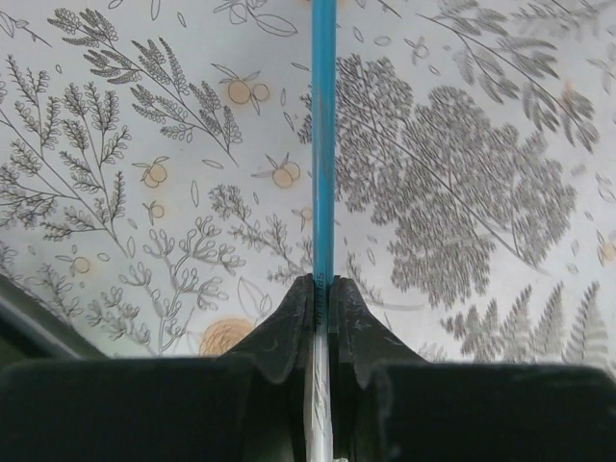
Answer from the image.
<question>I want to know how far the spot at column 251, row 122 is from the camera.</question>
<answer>21 cm</answer>
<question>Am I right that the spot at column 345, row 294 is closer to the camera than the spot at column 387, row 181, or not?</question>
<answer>yes</answer>
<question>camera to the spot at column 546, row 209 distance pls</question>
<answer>21 cm</answer>
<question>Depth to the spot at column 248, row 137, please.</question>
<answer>21 cm</answer>
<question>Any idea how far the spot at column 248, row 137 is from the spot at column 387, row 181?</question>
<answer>8 cm</answer>
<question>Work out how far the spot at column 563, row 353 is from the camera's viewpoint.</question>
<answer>23 cm</answer>
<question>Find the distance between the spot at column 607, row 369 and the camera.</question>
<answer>23 cm</answer>
